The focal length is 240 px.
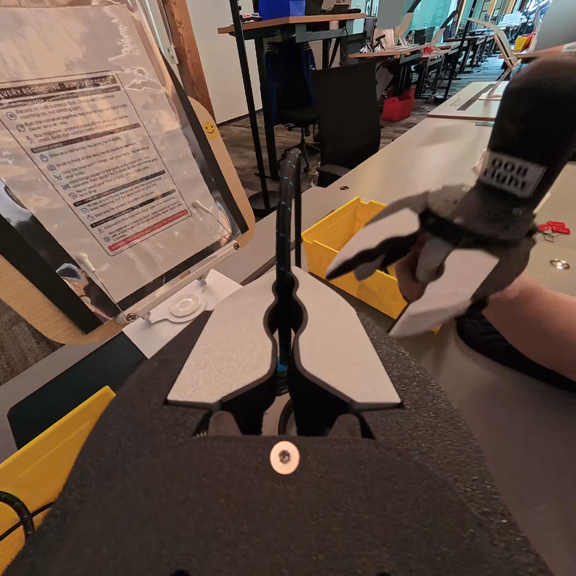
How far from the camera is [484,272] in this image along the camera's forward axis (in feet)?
0.53

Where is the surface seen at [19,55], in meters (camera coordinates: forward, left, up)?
(0.233, 0.257, 0.224)

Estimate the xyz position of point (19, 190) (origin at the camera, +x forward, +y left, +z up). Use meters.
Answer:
(0.248, 0.275, 0.100)

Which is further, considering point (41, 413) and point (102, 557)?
point (41, 413)

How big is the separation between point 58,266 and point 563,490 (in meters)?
0.63

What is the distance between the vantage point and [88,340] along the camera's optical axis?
0.31 m

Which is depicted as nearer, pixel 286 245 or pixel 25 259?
pixel 286 245

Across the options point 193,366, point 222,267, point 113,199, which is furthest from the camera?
point 222,267

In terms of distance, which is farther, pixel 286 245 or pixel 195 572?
pixel 286 245

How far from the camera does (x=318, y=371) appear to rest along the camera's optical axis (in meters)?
0.07

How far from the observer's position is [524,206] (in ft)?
0.60

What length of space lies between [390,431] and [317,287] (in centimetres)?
6.4

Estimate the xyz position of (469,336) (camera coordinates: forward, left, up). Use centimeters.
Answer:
(40.3, -30.4, -8.1)

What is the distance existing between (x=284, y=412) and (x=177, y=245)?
0.29 metres

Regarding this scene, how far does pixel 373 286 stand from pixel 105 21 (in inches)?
19.29

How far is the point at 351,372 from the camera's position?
72 mm

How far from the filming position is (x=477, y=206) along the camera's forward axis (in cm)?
19.1

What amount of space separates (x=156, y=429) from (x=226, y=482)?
0.02m

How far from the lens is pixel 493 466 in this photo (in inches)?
11.60

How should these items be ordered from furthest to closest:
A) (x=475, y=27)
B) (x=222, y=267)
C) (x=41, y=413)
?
(x=475, y=27), (x=222, y=267), (x=41, y=413)

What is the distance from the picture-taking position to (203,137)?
37.1cm

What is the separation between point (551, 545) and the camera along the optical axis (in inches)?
9.72

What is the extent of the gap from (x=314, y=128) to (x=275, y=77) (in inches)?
37.54
